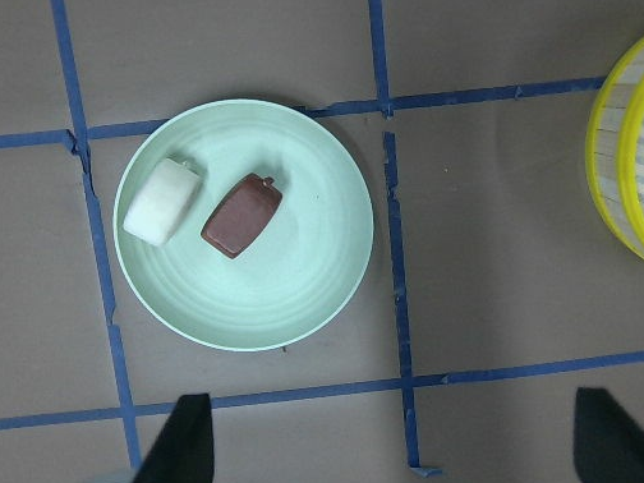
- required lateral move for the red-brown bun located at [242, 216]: Left
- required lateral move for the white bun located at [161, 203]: Left
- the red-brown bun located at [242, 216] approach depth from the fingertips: 28.0 centimeters
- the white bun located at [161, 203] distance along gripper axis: 28.2 centimeters
